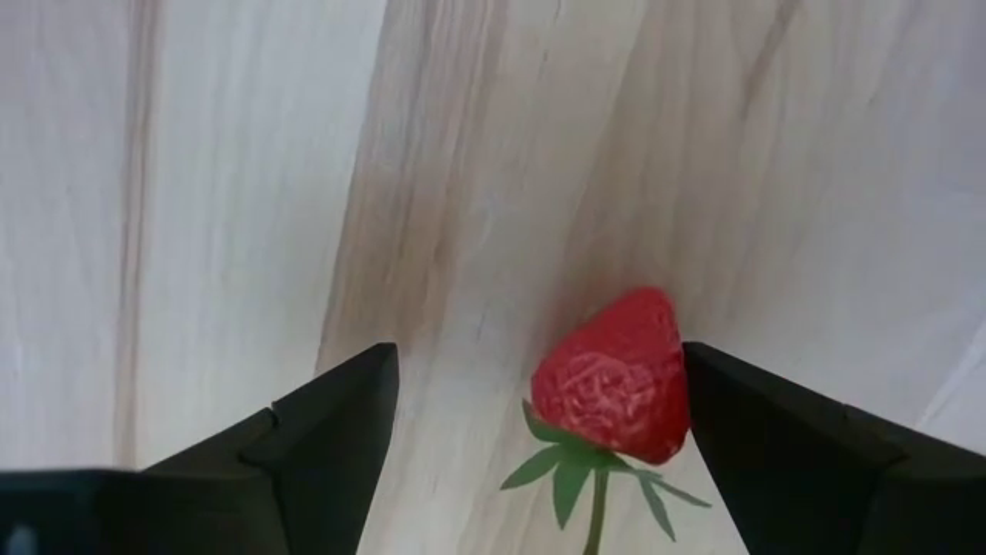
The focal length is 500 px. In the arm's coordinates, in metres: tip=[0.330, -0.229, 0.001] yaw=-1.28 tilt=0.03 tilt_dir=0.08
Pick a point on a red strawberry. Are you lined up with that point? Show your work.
Red strawberry: pixel (615, 380)
Going straight down, the gripper lands at: (543, 369)
Offset right in the image ≈ 0.011 m
Offset up in the image ≈ 0.007 m, ignoring height (the point only appears below the landing spot because of the viewpoint)
Image right, in the arm's axes = (cos(yaw), sin(yaw)) = (cos(-1.28), sin(-1.28)) = (0.287, -0.958)
Image up, in the arm's axes = (-sin(yaw), cos(yaw)) = (0.958, 0.287)
Move = offset right · image right + offset up · image up = 0.011 · (0.287, -0.958) + 0.007 · (0.958, 0.287) = (0.010, -0.009) m
Goal = tip + move = (0.330, -0.229) + (0.010, -0.009) = (0.340, -0.238) m
Length of the move = √(0.010² + (-0.009)²) = 0.013 m
Lined up (within 0.02 m)? 0.013 < 0.02, so yes
